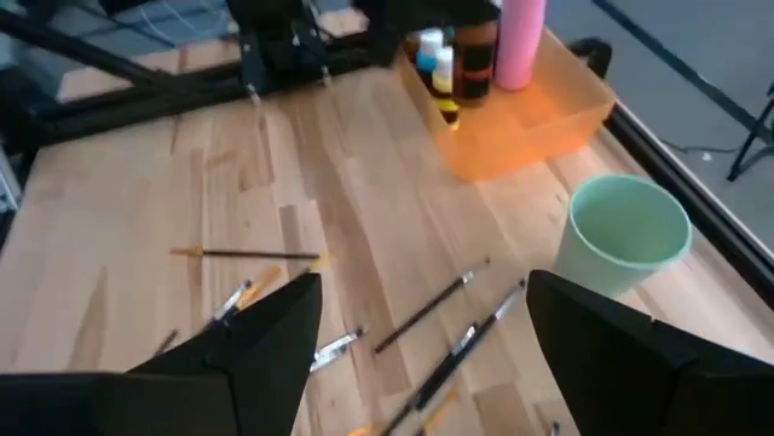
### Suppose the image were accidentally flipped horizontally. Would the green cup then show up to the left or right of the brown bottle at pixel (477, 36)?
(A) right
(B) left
(B)

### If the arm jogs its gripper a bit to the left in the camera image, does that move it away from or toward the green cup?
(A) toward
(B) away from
(B)

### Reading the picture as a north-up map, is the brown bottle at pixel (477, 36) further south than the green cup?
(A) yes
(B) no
(B)

